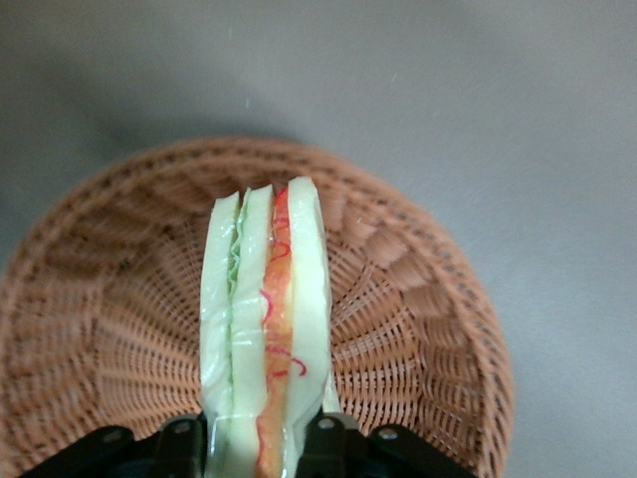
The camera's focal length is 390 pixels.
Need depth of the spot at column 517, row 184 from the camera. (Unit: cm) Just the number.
23.6

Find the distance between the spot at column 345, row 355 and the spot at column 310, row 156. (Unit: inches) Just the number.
4.8

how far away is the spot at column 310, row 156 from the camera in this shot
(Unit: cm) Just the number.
18.8

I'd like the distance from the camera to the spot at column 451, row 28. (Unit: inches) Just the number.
8.9

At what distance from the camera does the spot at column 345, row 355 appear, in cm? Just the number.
23.5

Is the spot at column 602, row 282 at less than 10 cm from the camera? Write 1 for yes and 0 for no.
0

